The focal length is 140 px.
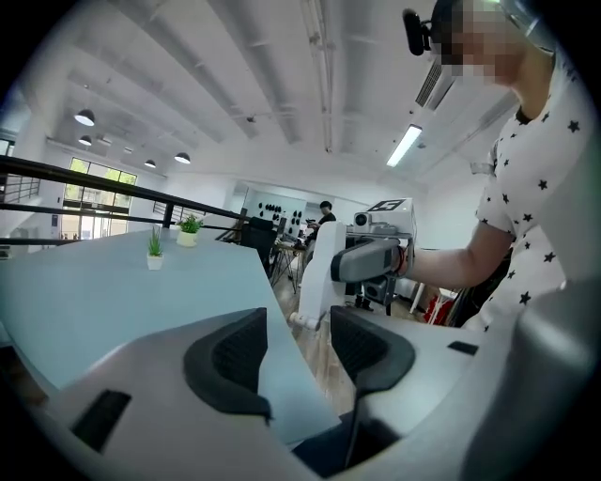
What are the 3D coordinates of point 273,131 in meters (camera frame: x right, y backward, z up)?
(-0.795, -3.519, 3.189)

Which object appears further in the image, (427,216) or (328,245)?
(427,216)

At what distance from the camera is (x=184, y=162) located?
3313mm

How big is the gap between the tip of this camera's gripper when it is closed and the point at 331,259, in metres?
0.041

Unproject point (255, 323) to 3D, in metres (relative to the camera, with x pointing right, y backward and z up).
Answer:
(-0.033, -0.093, -0.062)

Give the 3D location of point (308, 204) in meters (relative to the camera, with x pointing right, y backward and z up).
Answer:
(0.294, -5.455, 1.398)

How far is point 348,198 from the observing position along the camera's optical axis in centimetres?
366.3

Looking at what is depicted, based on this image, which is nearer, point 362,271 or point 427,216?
point 362,271

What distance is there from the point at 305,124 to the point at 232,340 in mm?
4202

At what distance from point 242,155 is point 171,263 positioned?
191.90 inches

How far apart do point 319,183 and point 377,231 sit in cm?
395.0

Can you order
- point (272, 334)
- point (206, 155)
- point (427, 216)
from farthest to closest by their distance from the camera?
point (206, 155)
point (427, 216)
point (272, 334)

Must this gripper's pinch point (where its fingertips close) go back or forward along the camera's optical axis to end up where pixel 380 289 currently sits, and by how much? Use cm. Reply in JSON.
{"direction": "forward", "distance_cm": 6.5}

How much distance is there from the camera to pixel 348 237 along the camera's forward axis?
195 mm

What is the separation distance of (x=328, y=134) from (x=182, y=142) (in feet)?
17.367

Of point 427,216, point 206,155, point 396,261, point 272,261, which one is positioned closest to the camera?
point 396,261

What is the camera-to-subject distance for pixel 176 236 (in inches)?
29.82

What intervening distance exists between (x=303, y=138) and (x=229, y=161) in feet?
8.383

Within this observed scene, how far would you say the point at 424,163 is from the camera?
2.599m

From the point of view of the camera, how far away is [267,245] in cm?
197.3

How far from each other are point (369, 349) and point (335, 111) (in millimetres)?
3488

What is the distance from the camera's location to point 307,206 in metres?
5.459

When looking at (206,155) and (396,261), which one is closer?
(396,261)

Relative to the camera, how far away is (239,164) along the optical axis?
13.445 feet

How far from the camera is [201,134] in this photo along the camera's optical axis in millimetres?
3737

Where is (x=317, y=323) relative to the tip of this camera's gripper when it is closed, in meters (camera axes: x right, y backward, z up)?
(0.006, 0.005, -0.015)

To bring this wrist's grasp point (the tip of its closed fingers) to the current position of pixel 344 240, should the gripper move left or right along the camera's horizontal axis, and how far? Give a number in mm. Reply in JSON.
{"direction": "right", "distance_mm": 32}
